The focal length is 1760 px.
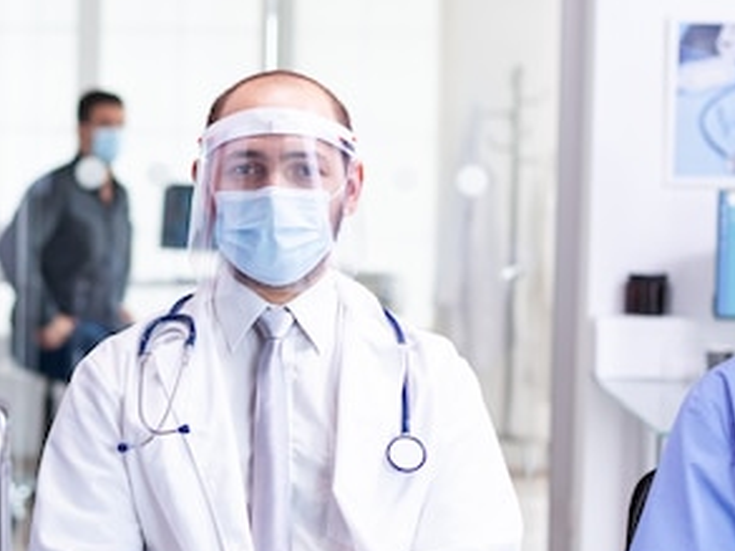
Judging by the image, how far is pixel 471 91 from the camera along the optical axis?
4.89 m

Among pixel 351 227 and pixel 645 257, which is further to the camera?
pixel 645 257

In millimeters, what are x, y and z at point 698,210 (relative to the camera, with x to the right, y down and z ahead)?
(835, -165, 4492)

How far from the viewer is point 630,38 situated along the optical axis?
4.47m

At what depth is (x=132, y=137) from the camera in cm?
493

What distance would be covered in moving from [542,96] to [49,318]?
1502 mm

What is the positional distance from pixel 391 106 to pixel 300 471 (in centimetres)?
287

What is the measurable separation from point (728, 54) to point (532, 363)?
1.02 m

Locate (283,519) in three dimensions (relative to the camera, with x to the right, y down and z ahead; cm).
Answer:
(-10, 29, 209)

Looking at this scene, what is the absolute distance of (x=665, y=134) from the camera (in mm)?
4472

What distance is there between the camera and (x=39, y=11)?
4902mm

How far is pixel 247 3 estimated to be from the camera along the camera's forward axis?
194 inches

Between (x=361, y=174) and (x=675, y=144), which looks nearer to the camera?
(x=361, y=174)

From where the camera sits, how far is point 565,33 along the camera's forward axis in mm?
4836

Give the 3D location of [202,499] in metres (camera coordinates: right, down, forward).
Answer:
(-0.19, 0.26, 2.06)

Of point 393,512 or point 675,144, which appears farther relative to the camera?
point 675,144

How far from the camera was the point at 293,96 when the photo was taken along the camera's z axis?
216 centimetres

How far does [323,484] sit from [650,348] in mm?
2444

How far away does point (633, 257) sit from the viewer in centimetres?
451

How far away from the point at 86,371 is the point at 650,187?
2.58m

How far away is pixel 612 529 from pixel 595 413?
298mm
